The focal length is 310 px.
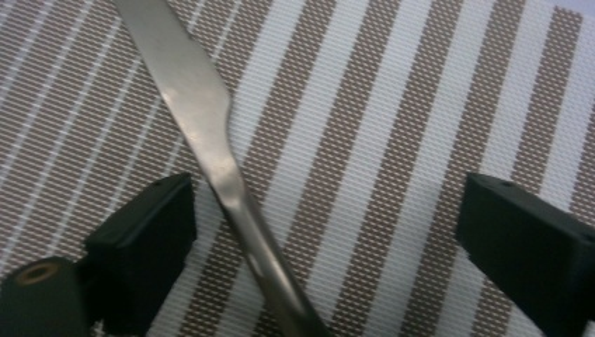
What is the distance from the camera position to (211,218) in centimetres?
10.2

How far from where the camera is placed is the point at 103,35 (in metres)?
0.109

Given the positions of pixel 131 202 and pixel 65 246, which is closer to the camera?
pixel 131 202

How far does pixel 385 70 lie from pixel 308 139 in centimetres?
3.8

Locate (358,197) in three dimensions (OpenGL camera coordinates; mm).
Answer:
(21, -10, -105)

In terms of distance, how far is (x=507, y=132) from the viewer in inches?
4.33

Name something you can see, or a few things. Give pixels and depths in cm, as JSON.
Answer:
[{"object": "brown-and-white striped placemat", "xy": [421, 106], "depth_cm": 11.0}, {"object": "silver table knife", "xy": [204, 120], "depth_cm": 10.6}]

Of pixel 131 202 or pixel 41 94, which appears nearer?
pixel 131 202

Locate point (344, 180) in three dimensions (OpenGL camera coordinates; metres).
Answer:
(0.016, -0.004, -0.105)

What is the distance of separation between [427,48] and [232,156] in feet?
0.268

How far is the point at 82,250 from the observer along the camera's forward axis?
99 millimetres

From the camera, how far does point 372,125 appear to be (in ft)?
0.355

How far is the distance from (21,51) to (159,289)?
10.3 centimetres

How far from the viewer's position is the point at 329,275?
101 millimetres

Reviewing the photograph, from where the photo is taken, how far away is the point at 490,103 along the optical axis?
11.1cm

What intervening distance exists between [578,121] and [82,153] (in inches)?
6.99

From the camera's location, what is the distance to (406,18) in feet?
0.375
